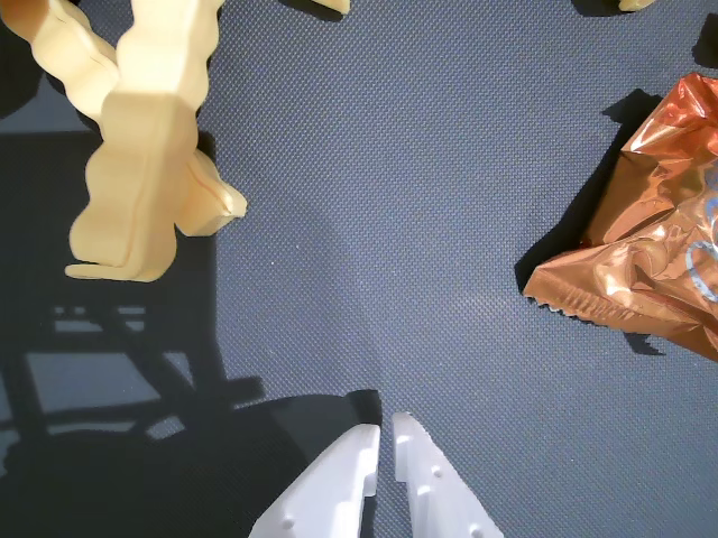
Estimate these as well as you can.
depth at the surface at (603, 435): 10.9 cm
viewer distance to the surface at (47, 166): 10.5 cm
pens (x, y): no pens in view
